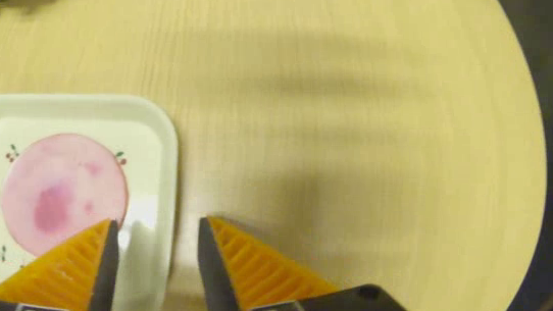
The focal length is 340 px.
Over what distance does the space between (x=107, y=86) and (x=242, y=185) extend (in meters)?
0.110

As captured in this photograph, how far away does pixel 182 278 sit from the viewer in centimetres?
16.3

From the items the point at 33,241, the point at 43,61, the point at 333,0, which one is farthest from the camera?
the point at 333,0

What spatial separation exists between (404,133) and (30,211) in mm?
234

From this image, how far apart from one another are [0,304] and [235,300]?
70 millimetres

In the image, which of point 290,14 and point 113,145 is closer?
point 113,145

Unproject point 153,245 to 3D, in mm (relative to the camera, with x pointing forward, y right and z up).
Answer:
(163, -61, -57)

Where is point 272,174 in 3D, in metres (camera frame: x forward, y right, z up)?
(0.184, -0.002, -0.012)

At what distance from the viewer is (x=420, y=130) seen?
206mm

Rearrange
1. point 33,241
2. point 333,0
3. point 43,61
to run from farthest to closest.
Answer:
point 333,0 > point 43,61 > point 33,241

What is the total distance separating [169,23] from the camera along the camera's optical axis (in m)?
0.199

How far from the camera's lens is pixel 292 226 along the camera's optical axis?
0.179 m

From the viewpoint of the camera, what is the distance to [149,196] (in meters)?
0.170

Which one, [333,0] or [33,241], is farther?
[333,0]

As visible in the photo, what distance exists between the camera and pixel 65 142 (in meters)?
0.163

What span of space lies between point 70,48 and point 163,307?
0.205 m

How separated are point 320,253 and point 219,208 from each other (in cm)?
6.5

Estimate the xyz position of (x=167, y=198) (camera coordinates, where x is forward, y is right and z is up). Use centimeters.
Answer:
(16.1, -5.4, -2.6)

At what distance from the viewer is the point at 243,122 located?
189 mm

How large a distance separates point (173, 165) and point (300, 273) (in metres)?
0.091

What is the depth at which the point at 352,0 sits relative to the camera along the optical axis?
0.735 feet

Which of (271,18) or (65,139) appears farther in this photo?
(271,18)

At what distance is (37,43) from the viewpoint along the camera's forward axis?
7.14 inches
